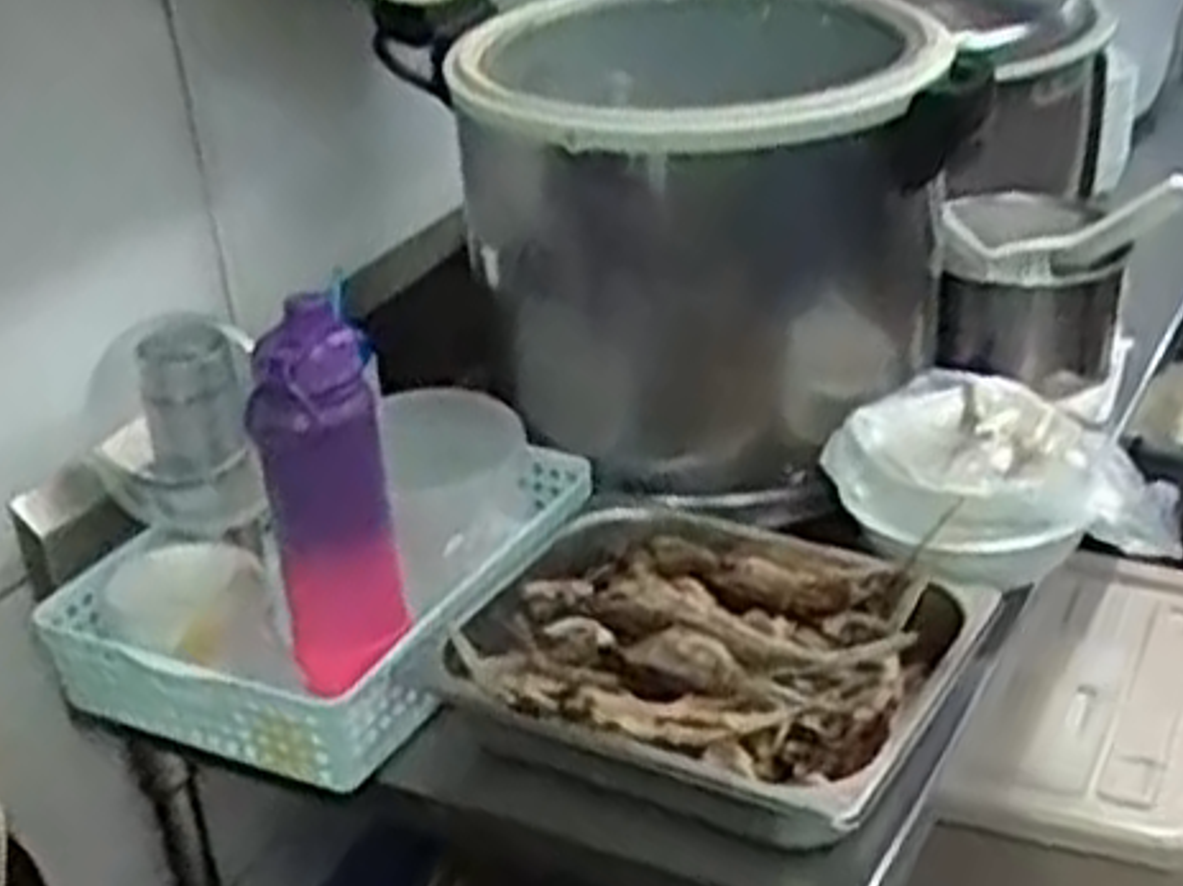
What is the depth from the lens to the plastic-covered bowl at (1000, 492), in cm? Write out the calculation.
Edge pixels: (821, 452), (1179, 512)
Actual span across the view ≈ 26.2 cm
Apparent span = √((1179 - 821)² + (512 - 452)²) = 363 px
Focal length ≈ 1690 px
Depth = focal length · actual span / apparent span = 1690 · 26.2 / 363 = 122.0 cm
